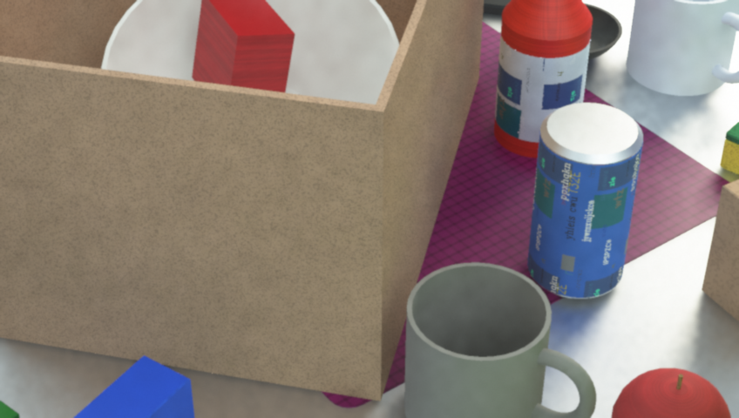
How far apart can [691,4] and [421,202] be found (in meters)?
0.32

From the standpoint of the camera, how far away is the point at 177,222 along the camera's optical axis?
82.0cm

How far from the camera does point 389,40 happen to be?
3.050 feet

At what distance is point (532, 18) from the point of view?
1.01m

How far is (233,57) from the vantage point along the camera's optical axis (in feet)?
2.96

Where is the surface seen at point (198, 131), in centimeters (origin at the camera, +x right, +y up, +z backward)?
(-9.5, 4.3, -77.4)

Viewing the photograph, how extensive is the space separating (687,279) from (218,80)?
0.35 m

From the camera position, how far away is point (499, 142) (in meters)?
1.09

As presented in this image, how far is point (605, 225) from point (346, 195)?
8.28 inches

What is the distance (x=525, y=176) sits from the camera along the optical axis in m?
1.06

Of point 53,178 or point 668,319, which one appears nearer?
point 53,178

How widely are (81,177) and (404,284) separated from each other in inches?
8.76

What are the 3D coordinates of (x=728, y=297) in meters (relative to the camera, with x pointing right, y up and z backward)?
(0.241, -0.059, -0.933)

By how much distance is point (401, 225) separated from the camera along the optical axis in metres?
0.85

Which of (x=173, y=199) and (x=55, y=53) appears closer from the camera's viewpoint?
(x=173, y=199)

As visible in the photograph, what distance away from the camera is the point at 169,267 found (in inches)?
33.23

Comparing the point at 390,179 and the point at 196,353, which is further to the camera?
the point at 196,353
